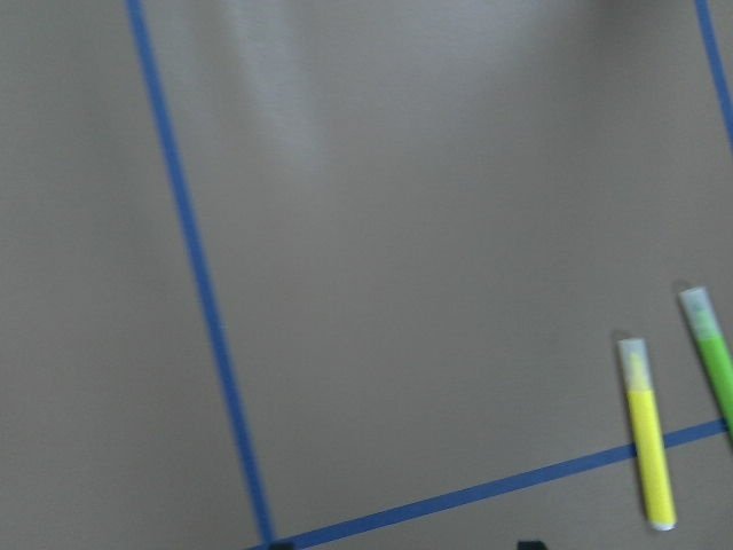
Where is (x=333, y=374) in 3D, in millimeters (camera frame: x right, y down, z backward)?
(-21, 63, -345)

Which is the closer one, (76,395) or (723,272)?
(76,395)

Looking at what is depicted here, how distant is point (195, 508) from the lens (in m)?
0.336

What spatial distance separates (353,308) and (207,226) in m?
0.107

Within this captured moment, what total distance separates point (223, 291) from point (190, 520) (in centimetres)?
14.6

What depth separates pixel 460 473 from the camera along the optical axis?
1.158ft

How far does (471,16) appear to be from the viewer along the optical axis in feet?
1.164

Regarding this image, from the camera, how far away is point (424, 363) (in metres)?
0.351

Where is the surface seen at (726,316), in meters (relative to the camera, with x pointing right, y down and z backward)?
(0.253, 0.028, -0.372)

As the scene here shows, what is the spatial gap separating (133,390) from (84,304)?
0.062m

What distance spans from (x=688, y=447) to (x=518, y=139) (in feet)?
0.804

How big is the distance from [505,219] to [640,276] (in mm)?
104

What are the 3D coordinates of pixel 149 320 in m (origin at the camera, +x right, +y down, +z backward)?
(-0.136, 0.027, -0.334)

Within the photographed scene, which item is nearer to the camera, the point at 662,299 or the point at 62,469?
the point at 62,469

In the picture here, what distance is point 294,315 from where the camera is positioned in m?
0.343

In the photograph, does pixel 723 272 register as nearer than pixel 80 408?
No

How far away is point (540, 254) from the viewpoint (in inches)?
14.13

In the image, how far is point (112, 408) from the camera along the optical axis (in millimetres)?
332

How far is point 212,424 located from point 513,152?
265 millimetres

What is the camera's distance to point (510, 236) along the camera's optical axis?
0.357m

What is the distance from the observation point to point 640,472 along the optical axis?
0.365m
